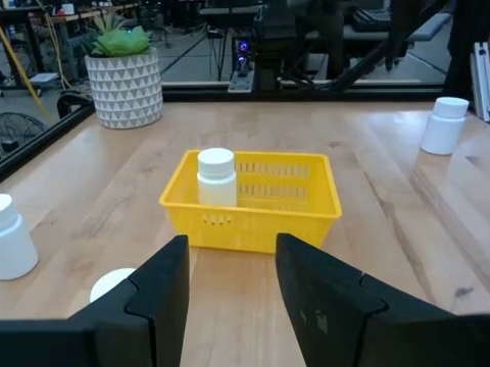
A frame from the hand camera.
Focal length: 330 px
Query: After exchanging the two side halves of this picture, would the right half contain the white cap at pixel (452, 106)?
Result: No
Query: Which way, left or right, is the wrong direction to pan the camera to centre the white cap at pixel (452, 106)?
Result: Left
